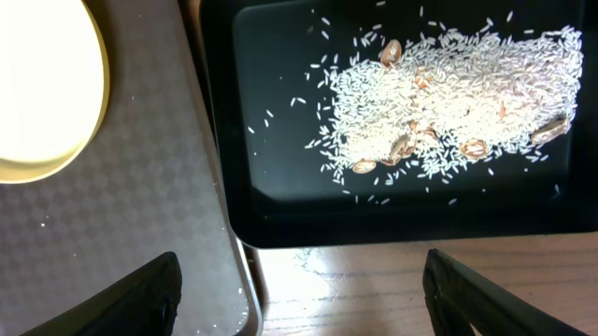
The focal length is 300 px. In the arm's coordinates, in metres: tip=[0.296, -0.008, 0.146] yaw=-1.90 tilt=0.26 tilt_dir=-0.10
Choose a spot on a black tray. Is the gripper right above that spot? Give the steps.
Black tray: at (291, 210)
Going straight down, the gripper lands at: (308, 177)
Offset right in the picture ≈ -0.013 m
Offset up in the picture ≈ -0.029 m
Picture right, in the arm's axes = (cos(yaw), sin(yaw)) = (cos(-1.90), sin(-1.90)) = (-0.323, -0.946)
Picture up, in the arm's axes = (-sin(yaw), cos(yaw)) = (0.946, -0.323)
Move = offset right · picture right + offset up · picture up = -0.013 · (-0.323, -0.946) + (-0.029) · (0.946, -0.323) = (-0.023, 0.022) m
Target = tip + move = (0.296, -0.008) + (-0.023, 0.022) = (0.273, 0.014) m
Distance to move = √((-0.023)² + 0.022²) = 0.032 m
Lined up (within 0.02 m)? 0.032 ≥ 0.02, so no
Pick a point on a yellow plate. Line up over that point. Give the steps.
Yellow plate: at (54, 76)
Going straight down, the gripper lands at: (308, 177)
Offset right in the picture ≈ -0.207 m
Offset up in the picture ≈ 0.080 m
Picture right, in the arm's axes = (cos(yaw), sin(yaw)) = (cos(-1.90), sin(-1.90)) = (-0.323, -0.946)
Picture up, in the arm's axes = (-sin(yaw), cos(yaw)) = (0.946, -0.323)
Move = offset right · picture right + offset up · picture up = -0.207 · (-0.323, -0.946) + 0.080 · (0.946, -0.323) = (0.143, 0.170) m
Target = tip + move = (0.296, -0.008) + (0.143, 0.170) = (0.439, 0.162) m
Distance to move = √(0.143² + 0.170²) = 0.222 m
Lined up before moving (within 0.02 m)? 0.222 ≥ 0.02, so no
